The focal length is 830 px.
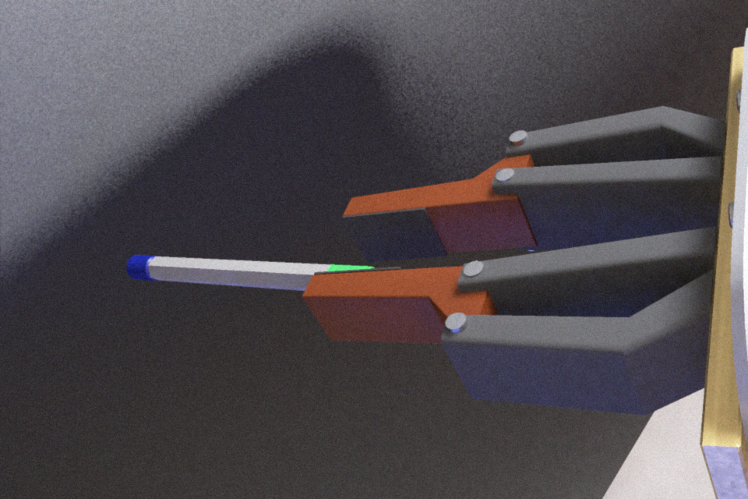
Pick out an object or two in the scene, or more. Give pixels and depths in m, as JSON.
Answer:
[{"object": "pencil", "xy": [228, 271], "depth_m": 0.236}]

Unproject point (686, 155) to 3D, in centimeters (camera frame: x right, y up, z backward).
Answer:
(7.2, 2.2, -19.1)

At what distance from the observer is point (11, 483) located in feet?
1.114

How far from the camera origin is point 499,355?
16.6 centimetres

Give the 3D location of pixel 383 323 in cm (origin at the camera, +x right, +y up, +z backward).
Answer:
(0.2, -1.8, -19.9)

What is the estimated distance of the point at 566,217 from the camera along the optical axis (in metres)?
0.198

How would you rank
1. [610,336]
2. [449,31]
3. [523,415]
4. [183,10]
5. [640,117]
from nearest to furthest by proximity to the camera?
[610,336] < [640,117] < [183,10] < [449,31] < [523,415]

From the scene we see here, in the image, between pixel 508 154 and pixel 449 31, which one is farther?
pixel 449 31

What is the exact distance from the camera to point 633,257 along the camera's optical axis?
0.164 m

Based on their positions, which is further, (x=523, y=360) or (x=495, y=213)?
(x=495, y=213)

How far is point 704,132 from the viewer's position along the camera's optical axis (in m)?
0.184

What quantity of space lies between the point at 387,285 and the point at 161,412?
22.3 centimetres

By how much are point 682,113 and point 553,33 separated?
23.9cm

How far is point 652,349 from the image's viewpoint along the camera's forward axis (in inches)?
5.96

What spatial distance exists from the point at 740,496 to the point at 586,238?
0.077 m

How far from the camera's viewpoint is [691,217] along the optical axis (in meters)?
0.181

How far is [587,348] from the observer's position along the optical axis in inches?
6.08

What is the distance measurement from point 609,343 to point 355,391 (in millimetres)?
364
